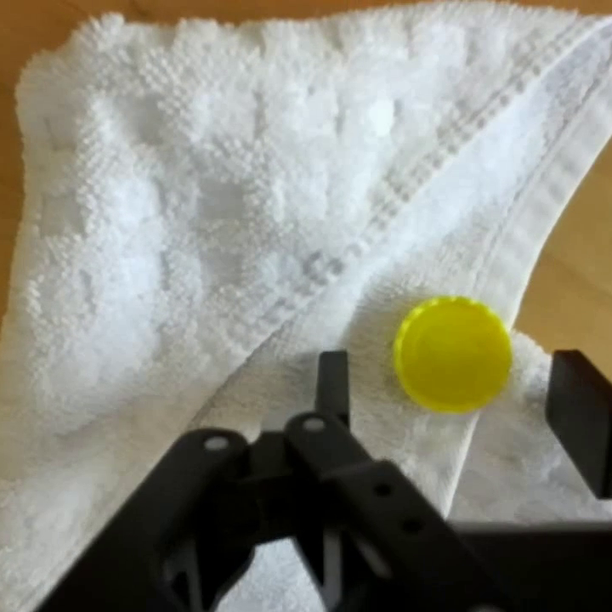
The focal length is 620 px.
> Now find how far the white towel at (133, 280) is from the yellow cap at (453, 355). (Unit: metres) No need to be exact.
Roughly 0.08 m in a straight line.
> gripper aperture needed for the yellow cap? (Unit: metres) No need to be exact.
0.03 m
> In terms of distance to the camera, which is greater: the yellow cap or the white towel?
The yellow cap, it's more distant.
